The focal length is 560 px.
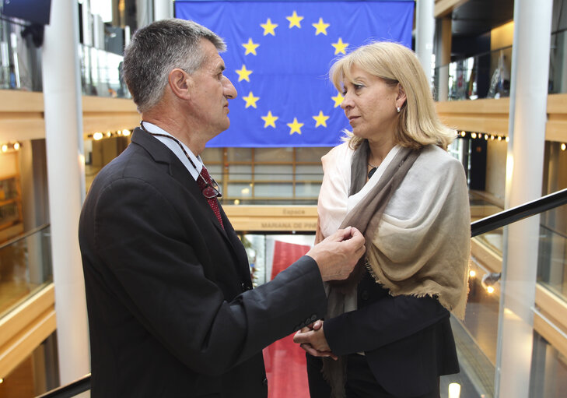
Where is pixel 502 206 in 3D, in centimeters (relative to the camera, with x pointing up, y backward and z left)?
(-12, -986, -389)

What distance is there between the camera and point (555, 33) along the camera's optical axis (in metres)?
6.50

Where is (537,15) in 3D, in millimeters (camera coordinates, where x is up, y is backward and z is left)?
(2075, -6289, -2875)

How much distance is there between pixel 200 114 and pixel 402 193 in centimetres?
64

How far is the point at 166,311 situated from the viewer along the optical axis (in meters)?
1.10

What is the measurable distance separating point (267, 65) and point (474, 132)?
4235 millimetres

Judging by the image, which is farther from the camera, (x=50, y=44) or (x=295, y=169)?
(x=295, y=169)

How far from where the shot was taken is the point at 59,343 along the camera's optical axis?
7.42 m

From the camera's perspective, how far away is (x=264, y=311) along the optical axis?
1.18 metres

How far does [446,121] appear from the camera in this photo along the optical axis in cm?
1173

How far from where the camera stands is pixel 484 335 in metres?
5.06

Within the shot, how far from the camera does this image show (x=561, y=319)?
539 centimetres

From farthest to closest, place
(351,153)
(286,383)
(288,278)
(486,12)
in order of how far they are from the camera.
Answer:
(486,12), (286,383), (351,153), (288,278)

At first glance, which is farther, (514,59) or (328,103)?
(328,103)

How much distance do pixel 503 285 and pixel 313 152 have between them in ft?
28.0

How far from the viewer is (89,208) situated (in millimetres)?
1199

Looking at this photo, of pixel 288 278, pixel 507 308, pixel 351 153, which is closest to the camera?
pixel 288 278

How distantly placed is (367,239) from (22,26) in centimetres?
605

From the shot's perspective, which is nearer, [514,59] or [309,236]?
[514,59]

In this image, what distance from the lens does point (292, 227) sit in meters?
13.1

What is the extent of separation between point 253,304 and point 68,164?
625 cm

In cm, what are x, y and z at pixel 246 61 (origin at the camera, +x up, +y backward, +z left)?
(222, -904, 59)

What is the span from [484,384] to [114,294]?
10.7 feet
